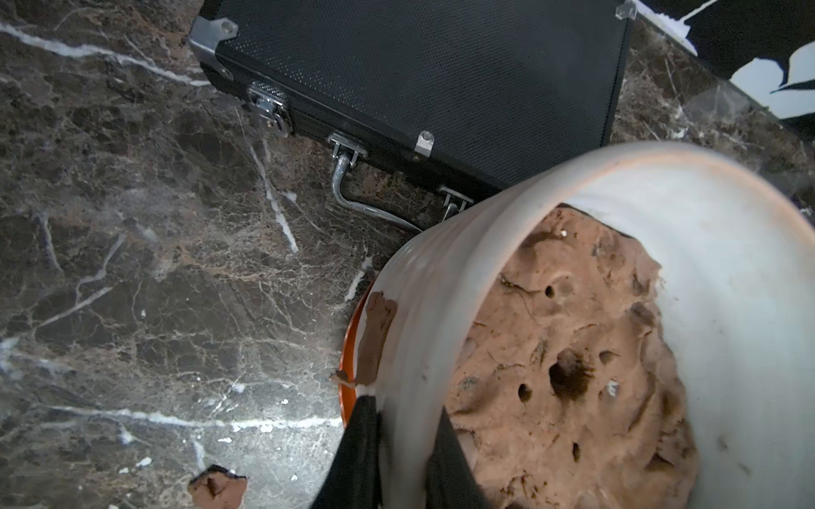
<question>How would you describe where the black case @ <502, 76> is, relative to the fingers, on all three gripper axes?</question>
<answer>7.7 cm right, 9.8 cm up, 18.2 cm forward</answer>
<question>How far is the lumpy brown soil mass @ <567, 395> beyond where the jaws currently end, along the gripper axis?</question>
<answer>2.5 cm</answer>
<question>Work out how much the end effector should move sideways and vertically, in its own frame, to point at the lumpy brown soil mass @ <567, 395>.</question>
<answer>7.6 cm right, 2.7 cm down</answer>
